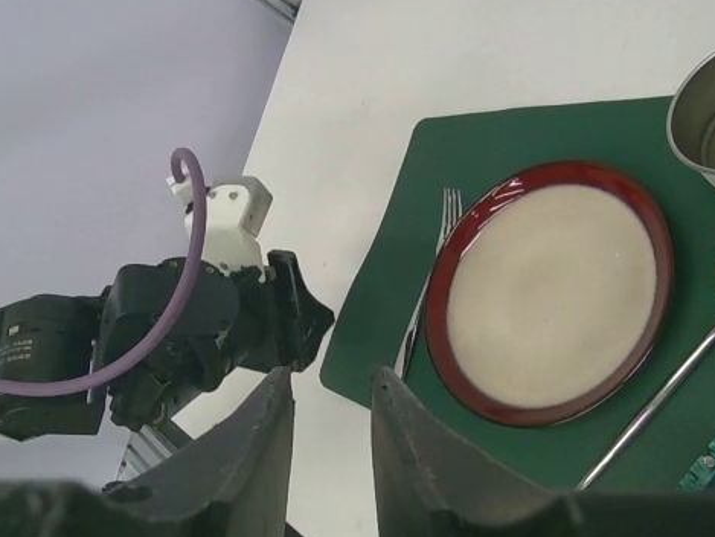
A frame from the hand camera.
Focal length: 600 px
> If I drew a straight line from point <584, 359> to point <508, 452>, how long would it be, in inches?
I get 3.5 inches.
> what is distance between point <144, 200> and point <528, 276>
(in inches)
26.1 inches
> Of the two, point <508, 452> and point <144, 200>, which one is farther back?
point <144, 200>
> I'm trying to figure out if point <262, 87> or point <387, 231> is closer to the camera. Which?
Looks like point <387, 231>.
